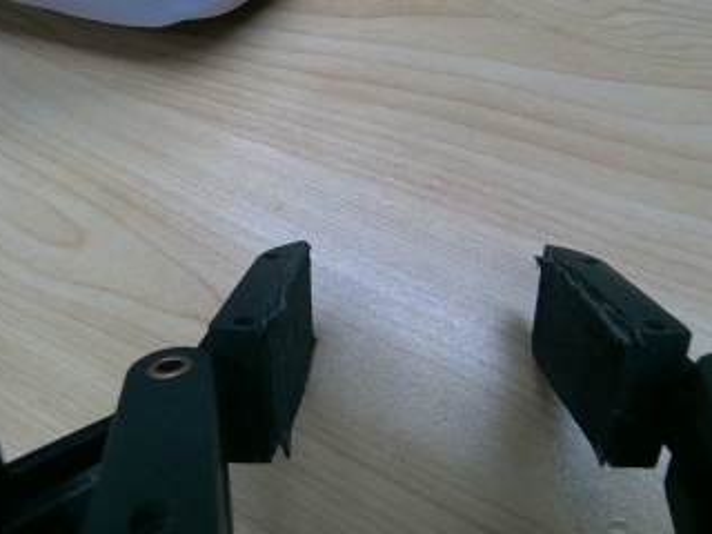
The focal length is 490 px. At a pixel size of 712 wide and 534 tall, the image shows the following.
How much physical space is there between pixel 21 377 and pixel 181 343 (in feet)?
0.112

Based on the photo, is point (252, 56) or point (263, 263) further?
point (252, 56)

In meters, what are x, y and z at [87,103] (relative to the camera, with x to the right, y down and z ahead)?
(-0.081, -0.050, 0.150)

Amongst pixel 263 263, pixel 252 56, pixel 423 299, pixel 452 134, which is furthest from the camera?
pixel 252 56

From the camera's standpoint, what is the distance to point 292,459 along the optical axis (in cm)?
9.6

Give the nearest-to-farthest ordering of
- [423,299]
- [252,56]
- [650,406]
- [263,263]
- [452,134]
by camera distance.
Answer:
[650,406]
[263,263]
[423,299]
[452,134]
[252,56]

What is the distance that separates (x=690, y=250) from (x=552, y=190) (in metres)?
0.037

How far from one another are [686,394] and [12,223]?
0.151 meters

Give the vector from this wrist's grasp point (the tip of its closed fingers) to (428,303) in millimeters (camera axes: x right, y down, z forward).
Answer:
(1, 2, 0)

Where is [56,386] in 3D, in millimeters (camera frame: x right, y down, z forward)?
(-64, 25, 107)

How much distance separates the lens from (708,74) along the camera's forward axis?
0.146 metres

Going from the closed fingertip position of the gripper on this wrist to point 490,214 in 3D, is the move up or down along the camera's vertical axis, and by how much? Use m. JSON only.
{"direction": "up", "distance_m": 0.020}

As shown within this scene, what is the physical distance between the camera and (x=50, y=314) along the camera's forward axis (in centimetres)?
11.5

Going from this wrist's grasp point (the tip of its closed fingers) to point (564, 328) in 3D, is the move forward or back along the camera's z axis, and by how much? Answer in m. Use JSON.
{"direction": "back", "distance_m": 0.032}

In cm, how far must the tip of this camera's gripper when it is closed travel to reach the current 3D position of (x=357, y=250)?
2.0

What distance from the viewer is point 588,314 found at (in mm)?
73

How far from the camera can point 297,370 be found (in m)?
0.082

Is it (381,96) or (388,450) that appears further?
(381,96)

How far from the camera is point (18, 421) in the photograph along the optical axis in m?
0.103

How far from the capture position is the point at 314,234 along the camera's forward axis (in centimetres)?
12.3

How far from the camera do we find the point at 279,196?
0.424 feet

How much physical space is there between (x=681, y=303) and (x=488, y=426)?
0.183 ft

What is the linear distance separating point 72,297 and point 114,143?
1.93 inches

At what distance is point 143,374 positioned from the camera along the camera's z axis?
64mm

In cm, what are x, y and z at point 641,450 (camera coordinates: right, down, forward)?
(4.2, 2.7, 6.8)

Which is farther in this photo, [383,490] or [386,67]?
[386,67]

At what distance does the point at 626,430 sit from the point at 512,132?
94 millimetres
